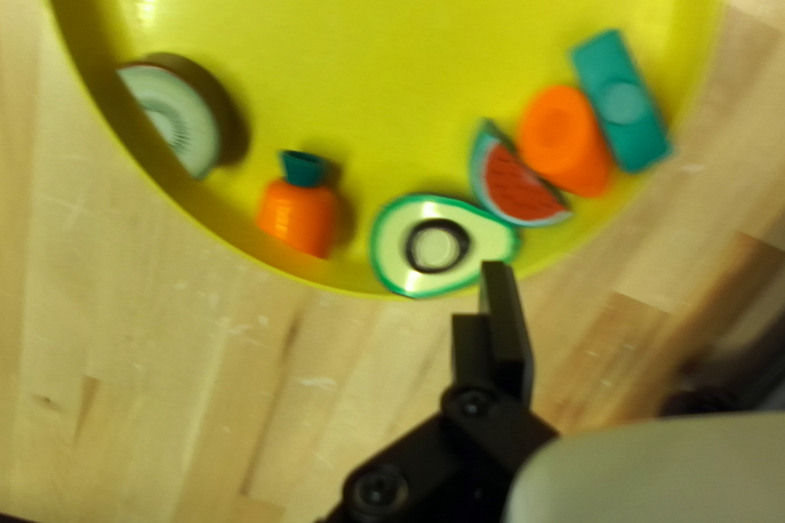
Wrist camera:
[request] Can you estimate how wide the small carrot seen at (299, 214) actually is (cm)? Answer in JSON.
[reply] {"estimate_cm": 3.2}
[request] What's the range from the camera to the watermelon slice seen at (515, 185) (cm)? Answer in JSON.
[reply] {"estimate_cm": 25.7}
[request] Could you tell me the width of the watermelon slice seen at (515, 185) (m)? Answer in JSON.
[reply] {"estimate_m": 0.025}
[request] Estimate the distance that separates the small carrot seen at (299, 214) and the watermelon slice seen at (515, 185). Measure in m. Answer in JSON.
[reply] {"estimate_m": 0.093}
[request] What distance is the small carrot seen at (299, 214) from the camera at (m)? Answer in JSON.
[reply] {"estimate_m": 0.257}
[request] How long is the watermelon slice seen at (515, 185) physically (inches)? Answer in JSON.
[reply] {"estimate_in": 1.9}
